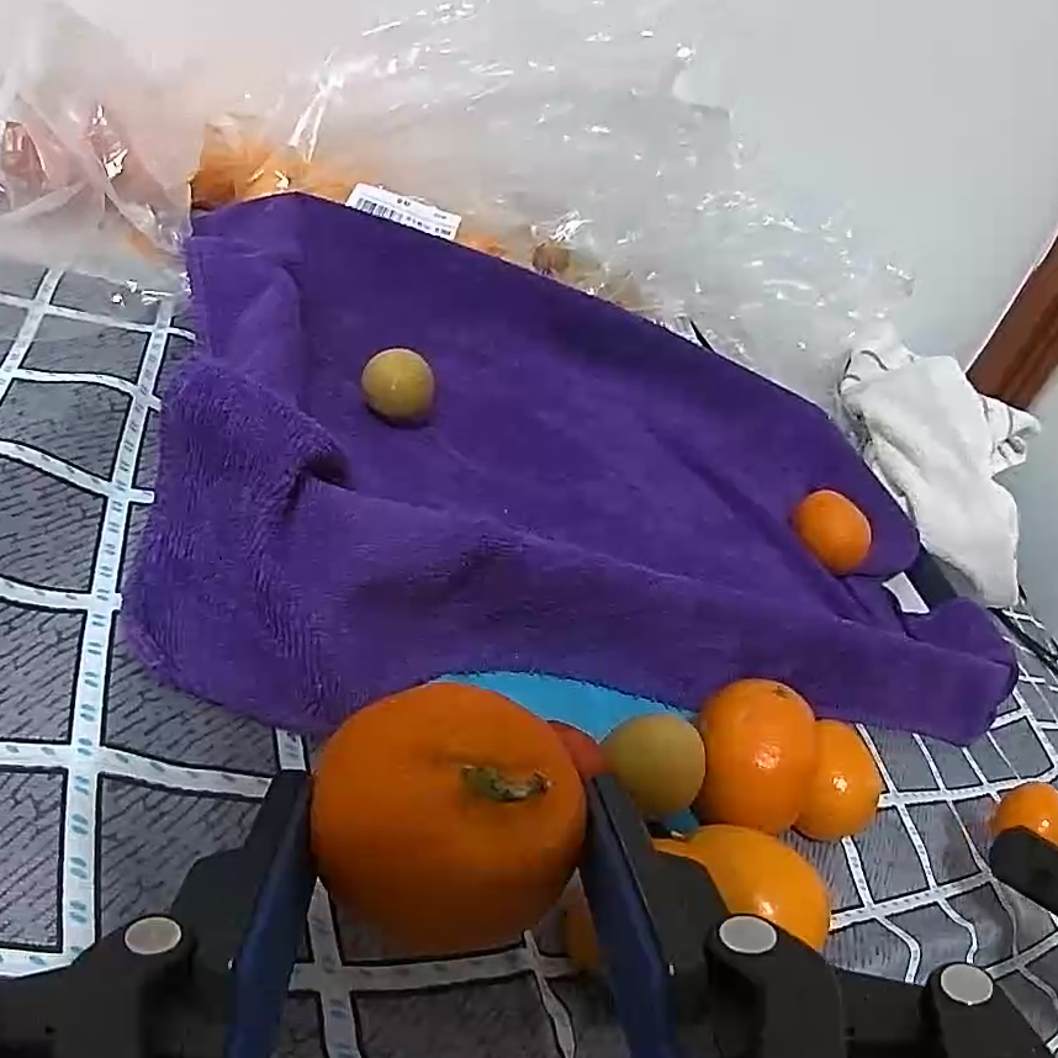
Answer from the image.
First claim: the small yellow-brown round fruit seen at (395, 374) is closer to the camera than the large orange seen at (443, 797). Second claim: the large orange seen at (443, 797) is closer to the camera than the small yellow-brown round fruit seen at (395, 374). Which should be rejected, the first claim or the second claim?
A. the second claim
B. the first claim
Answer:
B. the first claim
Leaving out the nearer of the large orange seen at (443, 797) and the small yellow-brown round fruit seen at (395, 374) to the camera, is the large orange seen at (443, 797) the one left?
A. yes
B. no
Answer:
B. no
